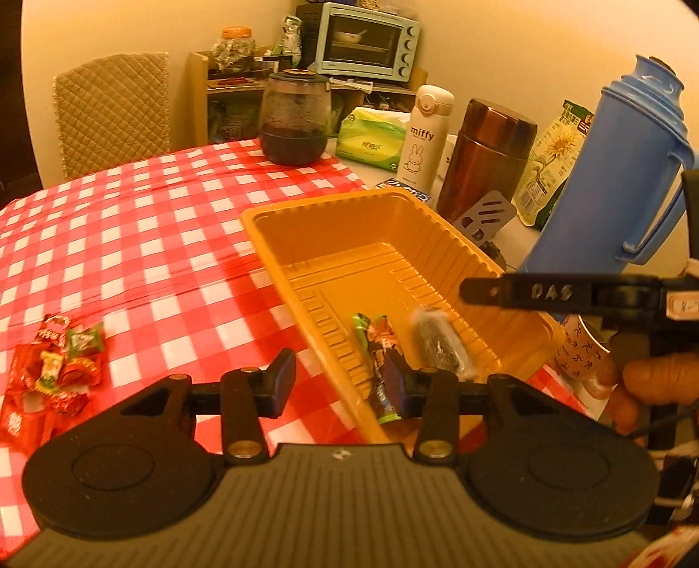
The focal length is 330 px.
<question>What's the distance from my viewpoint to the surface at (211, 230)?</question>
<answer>39.3 centimetres from the camera.</answer>
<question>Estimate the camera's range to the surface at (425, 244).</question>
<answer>I'd estimate 37.5 centimetres.</answer>
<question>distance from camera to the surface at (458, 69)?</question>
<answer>Maybe 101.4 centimetres.</answer>
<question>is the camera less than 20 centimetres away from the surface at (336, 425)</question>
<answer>No.</answer>
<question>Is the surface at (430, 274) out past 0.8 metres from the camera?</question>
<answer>No.</answer>
